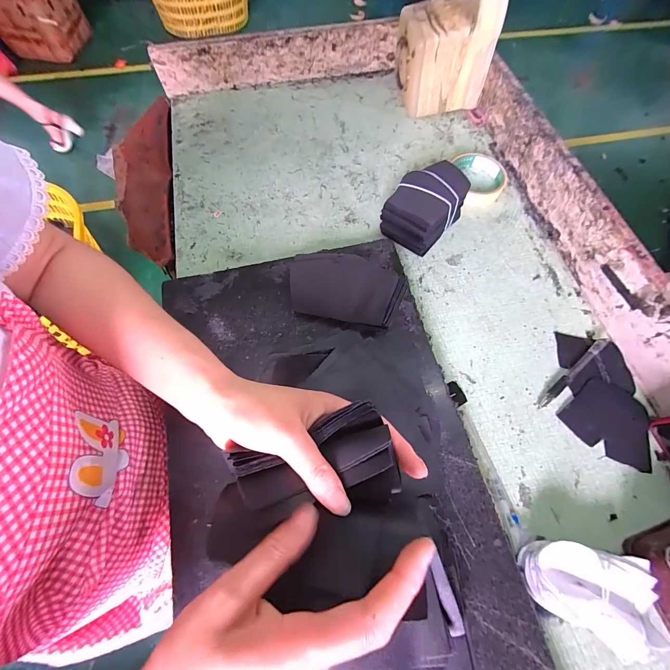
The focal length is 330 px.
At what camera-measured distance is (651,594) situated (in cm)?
28.2

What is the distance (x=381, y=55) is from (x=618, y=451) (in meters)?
0.736

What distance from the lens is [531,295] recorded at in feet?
1.432

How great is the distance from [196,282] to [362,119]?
42.2cm

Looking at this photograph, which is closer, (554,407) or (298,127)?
(554,407)

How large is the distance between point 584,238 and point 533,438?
0.878 feet

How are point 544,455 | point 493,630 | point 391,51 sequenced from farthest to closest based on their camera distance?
point 391,51 > point 544,455 > point 493,630

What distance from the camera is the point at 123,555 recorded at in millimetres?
303

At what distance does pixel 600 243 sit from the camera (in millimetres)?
404

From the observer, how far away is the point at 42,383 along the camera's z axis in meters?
0.210

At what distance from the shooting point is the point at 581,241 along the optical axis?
16.84 inches

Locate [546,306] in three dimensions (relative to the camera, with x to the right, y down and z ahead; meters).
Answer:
(0.279, -0.038, 0.430)

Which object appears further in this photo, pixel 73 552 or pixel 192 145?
pixel 192 145

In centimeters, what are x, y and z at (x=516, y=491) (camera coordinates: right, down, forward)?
(18.8, 16.2, 33.9)

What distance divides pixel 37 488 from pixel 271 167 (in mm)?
491

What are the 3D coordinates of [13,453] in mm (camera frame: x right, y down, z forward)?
(-178, 66, 180)

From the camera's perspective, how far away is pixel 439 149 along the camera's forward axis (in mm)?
549

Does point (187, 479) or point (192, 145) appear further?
point (192, 145)

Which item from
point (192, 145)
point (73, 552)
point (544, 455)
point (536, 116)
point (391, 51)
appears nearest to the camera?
point (73, 552)

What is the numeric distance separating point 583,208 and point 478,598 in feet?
1.495

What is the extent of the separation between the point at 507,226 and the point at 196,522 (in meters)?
0.543

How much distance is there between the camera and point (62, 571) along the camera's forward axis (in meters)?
0.238

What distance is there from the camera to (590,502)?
1.104 ft
